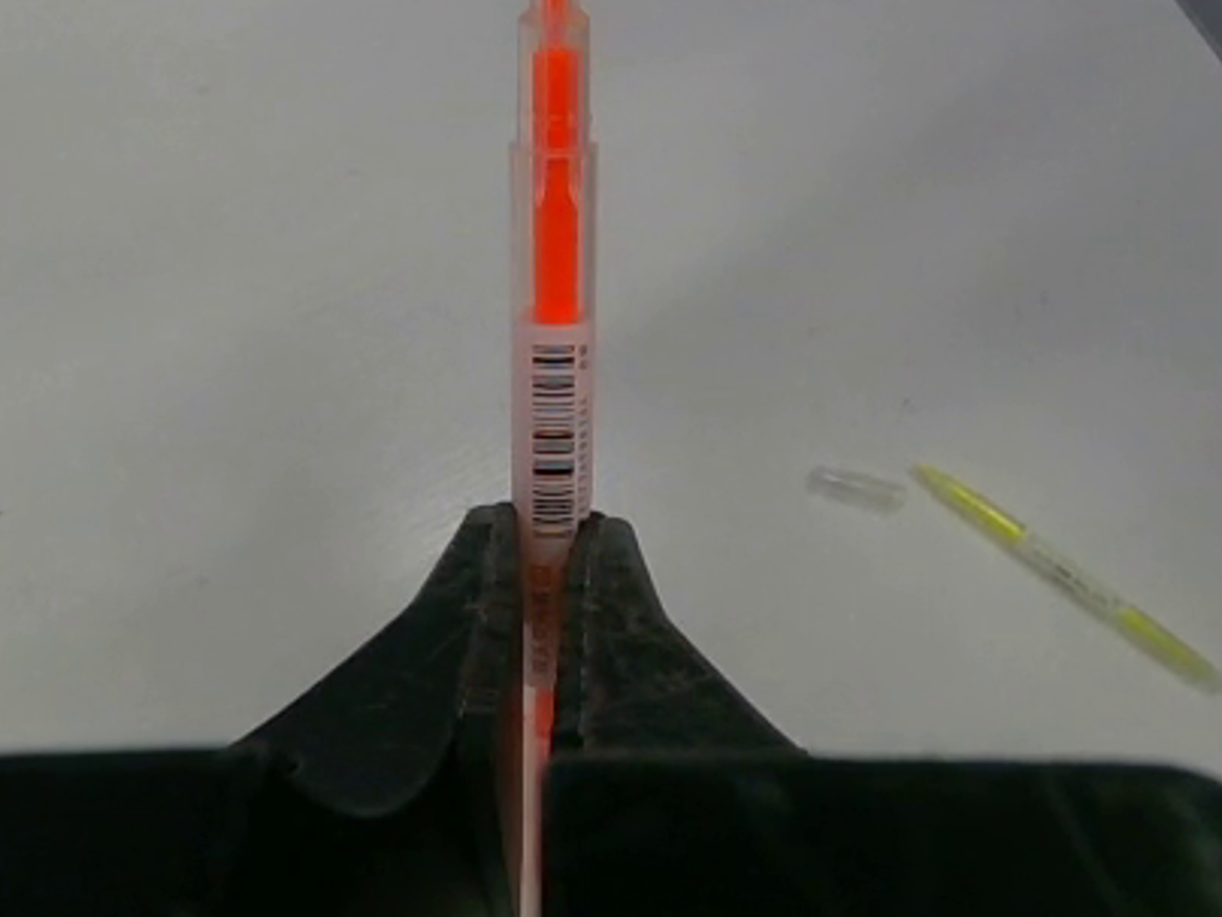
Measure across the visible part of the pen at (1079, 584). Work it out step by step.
Real size ≈ 14.6 cm
Opposite edges: (920, 467), (1220, 688)
Apparent size = √((1220 - 920)² + (688 - 467)²) = 373 px
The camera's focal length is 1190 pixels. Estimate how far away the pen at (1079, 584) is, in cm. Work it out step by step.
Depth = focal length · real size / apparent size = 1190 · 14.6 / 373 = 46.6 cm
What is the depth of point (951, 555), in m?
0.427
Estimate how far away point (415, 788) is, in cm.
6.6
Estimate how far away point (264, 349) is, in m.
0.366
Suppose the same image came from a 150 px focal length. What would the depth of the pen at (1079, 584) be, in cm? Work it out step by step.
Depth = focal length · real size / apparent size = 150 · 14.6 / 373 = 5.9 cm
